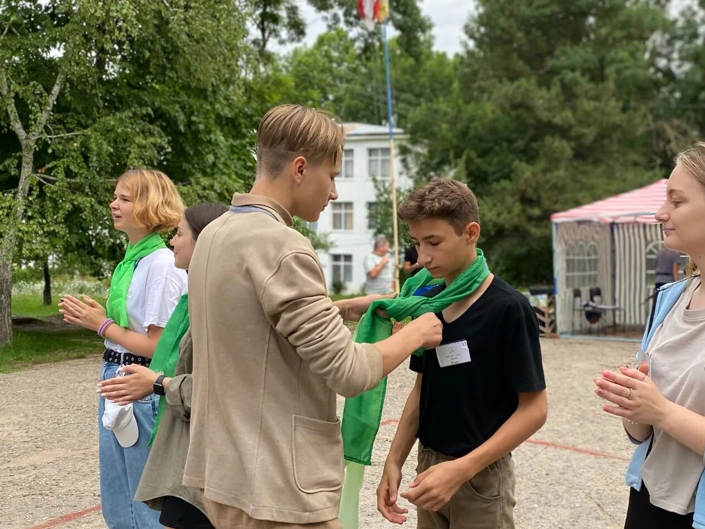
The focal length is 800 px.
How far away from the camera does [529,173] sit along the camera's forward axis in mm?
24554

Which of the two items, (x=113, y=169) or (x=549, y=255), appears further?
(x=549, y=255)

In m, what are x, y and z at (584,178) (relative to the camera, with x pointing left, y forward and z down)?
(-7.28, 24.87, -2.70)

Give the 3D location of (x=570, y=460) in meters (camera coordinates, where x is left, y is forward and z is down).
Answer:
(-1.72, 6.18, 1.54)

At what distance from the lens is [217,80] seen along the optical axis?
45.8ft

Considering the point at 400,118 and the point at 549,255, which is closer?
the point at 549,255

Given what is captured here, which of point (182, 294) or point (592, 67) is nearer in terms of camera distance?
point (182, 294)

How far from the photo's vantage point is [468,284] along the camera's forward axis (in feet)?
7.28

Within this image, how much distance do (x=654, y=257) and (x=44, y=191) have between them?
1327 cm

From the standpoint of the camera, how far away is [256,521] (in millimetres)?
1783

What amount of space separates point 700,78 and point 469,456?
31665 millimetres

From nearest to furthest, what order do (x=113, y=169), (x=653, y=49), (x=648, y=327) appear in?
(x=648, y=327) < (x=113, y=169) < (x=653, y=49)

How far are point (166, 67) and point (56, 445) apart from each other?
8.68 metres

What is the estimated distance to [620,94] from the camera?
28.2 meters

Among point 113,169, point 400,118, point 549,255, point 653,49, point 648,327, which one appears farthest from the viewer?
point 400,118

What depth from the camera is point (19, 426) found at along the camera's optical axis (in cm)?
778

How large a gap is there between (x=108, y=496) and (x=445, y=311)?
1832 millimetres

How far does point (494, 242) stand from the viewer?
82.7 feet

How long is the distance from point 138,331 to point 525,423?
1636 mm

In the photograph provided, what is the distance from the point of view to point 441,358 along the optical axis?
2.23 meters

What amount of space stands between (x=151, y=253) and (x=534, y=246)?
22.5 metres

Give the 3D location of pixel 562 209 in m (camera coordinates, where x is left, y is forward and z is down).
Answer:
(-6.46, 24.41, -1.69)

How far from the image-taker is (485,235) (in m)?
24.9
